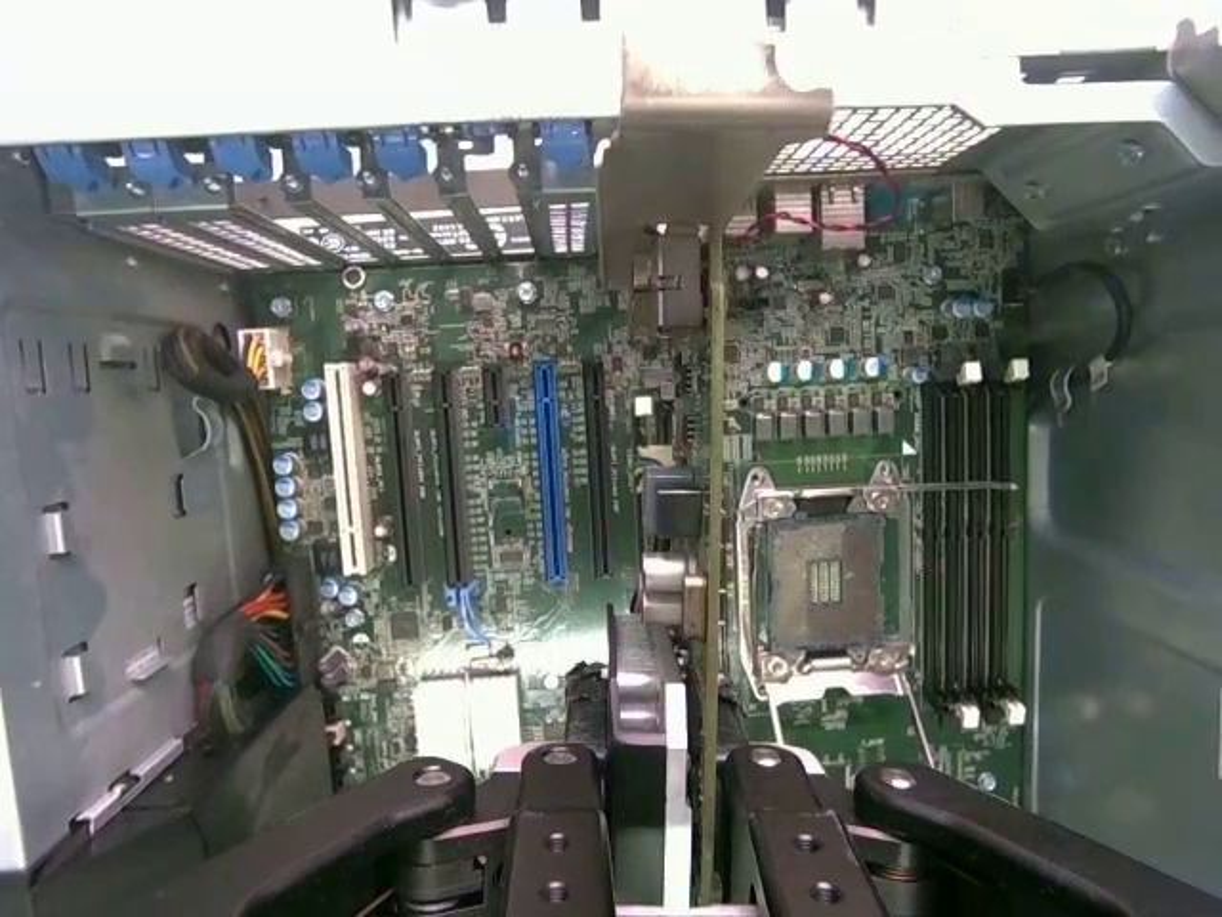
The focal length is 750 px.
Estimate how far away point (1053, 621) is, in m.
0.316
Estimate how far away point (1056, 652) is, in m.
0.314
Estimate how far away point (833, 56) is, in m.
0.159
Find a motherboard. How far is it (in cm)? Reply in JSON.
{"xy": [478, 419], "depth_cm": 31.3}
